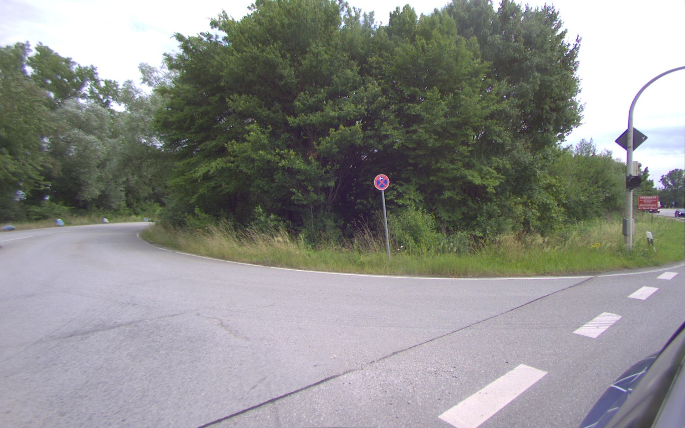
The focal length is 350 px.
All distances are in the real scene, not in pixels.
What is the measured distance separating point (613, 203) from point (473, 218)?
2591cm

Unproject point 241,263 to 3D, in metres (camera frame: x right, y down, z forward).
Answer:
(-2.77, 1.48, 10.19)

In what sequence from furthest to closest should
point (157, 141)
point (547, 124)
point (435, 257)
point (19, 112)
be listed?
1. point (19, 112)
2. point (157, 141)
3. point (547, 124)
4. point (435, 257)

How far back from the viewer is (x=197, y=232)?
1481cm

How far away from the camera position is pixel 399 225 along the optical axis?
36.4 ft

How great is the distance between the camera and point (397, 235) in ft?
35.5

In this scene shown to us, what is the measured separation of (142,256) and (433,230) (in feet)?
31.3

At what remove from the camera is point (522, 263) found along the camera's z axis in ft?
30.3

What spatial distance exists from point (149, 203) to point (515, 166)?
5516 cm

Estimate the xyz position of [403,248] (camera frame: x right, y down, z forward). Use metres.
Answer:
(2.06, 1.18, 11.12)

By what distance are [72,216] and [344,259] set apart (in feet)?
140

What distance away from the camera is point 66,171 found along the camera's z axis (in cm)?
3874

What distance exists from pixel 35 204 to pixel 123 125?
2829cm

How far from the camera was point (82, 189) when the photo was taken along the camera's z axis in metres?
38.8

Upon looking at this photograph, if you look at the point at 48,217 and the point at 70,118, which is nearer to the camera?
the point at 48,217

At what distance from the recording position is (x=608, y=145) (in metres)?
31.6

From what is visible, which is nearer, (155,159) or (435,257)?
(435,257)

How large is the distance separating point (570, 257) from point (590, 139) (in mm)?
30052

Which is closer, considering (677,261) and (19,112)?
(677,261)

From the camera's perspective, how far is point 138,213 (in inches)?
2031

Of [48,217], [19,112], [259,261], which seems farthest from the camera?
[48,217]

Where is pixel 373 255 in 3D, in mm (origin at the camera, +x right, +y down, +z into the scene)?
(944, 1186, 9505)

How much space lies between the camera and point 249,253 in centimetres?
1109
